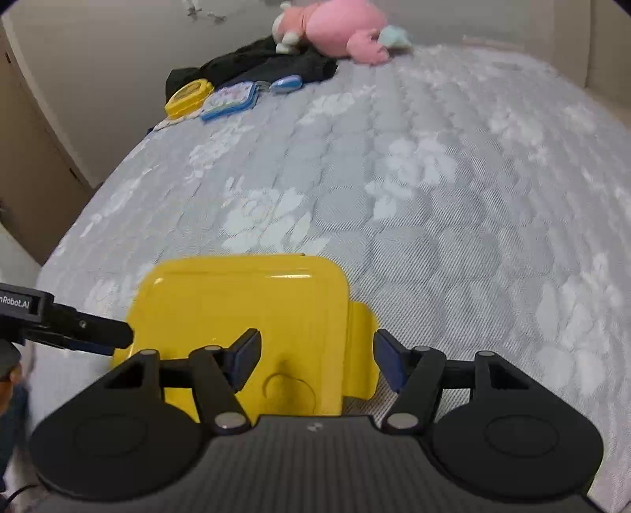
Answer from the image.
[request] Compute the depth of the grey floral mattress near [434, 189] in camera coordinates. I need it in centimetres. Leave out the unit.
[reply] 34.2
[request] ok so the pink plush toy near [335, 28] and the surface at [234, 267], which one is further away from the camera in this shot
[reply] pink plush toy near [335, 28]
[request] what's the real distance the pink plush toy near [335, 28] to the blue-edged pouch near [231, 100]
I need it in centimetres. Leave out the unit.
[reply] 41.0
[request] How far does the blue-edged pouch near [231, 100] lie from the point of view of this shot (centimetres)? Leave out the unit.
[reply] 63.2
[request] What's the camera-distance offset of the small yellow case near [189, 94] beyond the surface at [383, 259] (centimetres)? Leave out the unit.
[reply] 42.6
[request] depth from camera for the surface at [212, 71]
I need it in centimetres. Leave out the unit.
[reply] 78.7
